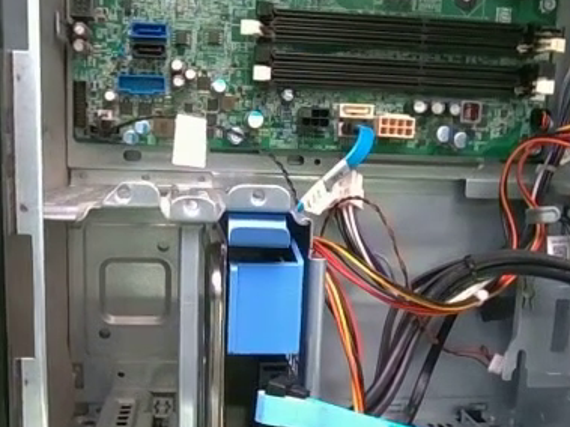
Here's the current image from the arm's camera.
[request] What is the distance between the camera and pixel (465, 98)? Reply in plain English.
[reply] 32.4cm, roughly.
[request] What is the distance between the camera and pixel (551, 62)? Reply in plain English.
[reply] 32.9cm, roughly.
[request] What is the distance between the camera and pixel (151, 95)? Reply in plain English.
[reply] 29.7cm, roughly.
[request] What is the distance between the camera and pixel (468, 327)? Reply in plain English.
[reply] 35.6cm, roughly.
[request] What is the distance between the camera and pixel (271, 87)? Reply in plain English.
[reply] 30.7cm, roughly.
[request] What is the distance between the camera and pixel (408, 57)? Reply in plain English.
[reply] 31.6cm, roughly.
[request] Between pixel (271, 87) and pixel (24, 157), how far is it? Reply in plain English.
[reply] approx 17.8cm
